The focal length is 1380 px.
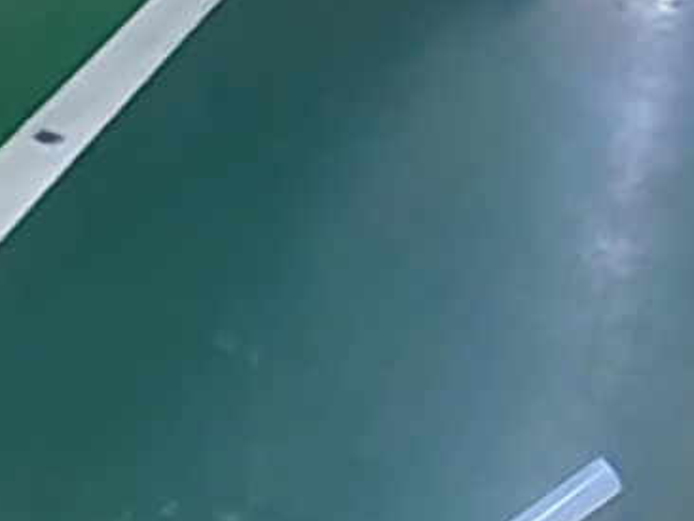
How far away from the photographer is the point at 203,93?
787 mm

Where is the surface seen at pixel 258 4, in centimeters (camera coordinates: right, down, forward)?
(-5.5, -16.0, 86.3)

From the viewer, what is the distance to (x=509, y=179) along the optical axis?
2.450 feet

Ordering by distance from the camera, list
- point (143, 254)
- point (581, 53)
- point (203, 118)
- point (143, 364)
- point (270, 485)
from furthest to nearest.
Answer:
point (581, 53) → point (203, 118) → point (143, 254) → point (143, 364) → point (270, 485)

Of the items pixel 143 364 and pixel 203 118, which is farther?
pixel 203 118

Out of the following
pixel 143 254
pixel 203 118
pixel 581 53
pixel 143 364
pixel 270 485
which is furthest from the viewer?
pixel 581 53

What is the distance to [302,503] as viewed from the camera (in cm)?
52.5

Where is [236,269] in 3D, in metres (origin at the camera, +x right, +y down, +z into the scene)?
(-0.052, 0.004, 0.664)

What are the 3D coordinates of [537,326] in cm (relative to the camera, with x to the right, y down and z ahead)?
(8.5, 3.0, 61.9)

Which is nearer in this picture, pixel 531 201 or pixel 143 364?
pixel 143 364

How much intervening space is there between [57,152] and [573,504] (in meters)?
0.42

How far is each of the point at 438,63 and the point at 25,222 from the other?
0.996 feet

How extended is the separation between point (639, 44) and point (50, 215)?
0.41m

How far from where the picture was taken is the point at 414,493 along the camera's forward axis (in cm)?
53.0

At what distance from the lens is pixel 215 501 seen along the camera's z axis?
528mm

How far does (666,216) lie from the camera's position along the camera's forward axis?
689mm

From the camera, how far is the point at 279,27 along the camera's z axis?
847 mm

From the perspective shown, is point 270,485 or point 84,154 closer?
point 270,485

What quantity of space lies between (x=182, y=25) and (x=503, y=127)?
20.7 centimetres

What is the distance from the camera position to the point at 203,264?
2.204 ft

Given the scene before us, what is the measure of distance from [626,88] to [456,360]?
0.975ft

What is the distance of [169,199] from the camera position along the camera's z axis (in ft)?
2.36

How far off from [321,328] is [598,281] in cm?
13.5
